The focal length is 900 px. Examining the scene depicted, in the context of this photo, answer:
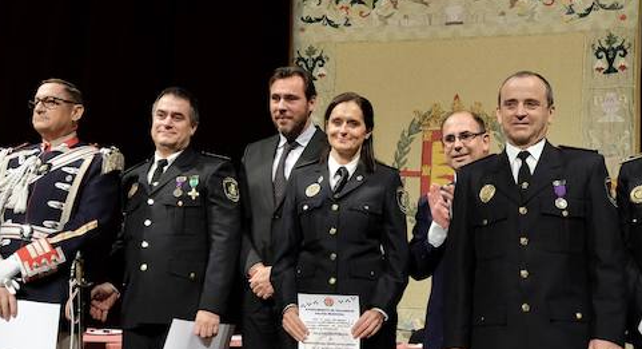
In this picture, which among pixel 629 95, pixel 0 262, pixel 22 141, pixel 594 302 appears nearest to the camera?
pixel 594 302

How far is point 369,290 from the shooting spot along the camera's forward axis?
300 centimetres

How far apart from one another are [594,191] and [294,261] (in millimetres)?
1077

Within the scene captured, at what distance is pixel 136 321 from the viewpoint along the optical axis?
10.8 feet

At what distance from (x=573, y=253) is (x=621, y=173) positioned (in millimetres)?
451

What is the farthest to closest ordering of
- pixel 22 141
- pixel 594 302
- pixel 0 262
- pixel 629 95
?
pixel 22 141, pixel 629 95, pixel 0 262, pixel 594 302

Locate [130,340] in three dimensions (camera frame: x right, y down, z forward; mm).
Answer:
(-709, 617, 3359)

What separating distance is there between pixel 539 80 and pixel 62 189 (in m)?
1.69

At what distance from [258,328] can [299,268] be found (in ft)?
1.15

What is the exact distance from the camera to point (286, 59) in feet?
19.5

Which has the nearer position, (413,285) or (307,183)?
(307,183)

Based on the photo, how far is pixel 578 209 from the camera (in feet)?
8.59

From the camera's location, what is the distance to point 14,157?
334cm

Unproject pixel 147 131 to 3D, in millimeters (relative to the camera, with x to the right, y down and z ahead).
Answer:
(-1140, -277, 6042)

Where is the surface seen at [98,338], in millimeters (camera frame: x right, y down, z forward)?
(-952, 703, 3869)

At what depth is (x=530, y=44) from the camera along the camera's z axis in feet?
17.7

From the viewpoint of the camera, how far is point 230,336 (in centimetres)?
336

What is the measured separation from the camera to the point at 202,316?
3231 mm

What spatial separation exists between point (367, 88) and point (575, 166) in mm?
3158

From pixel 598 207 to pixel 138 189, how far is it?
1.73 metres

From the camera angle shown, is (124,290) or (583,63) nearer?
(124,290)

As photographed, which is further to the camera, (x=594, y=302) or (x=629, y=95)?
(x=629, y=95)

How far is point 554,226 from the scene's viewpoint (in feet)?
8.58
